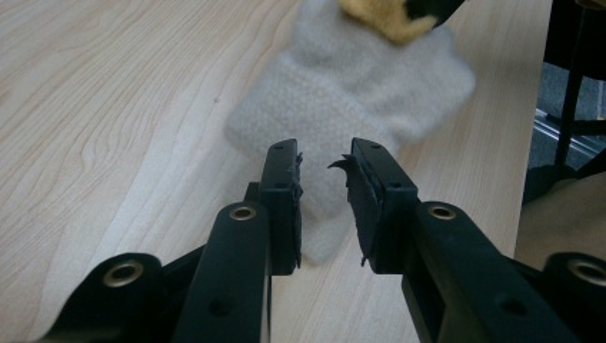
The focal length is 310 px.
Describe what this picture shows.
A black two-fingered gripper with torn padding points at a fuzzy light grey fabric item on a pale wood-grain table, with something yellow and black at the top edge.
Camera distance of the point @ (350,92)?
5.3 in
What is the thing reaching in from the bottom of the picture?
It is a black gripper with two jaws.
